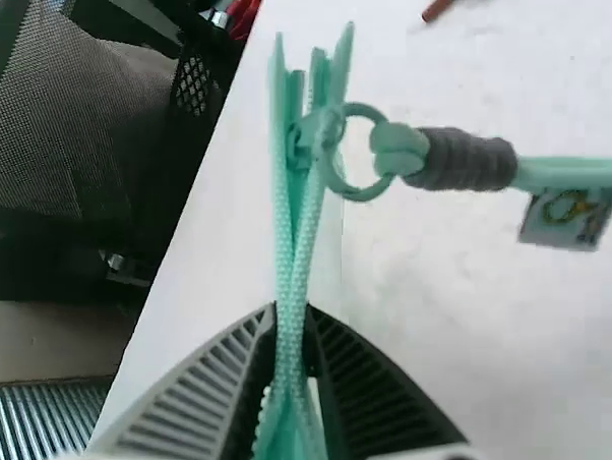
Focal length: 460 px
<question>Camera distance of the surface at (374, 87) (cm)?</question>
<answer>38.8</answer>
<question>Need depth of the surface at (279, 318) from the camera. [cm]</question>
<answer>12.6</answer>
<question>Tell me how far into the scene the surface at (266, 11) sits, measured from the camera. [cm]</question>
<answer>53.8</answer>
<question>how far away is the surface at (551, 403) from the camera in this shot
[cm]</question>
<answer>23.9</answer>
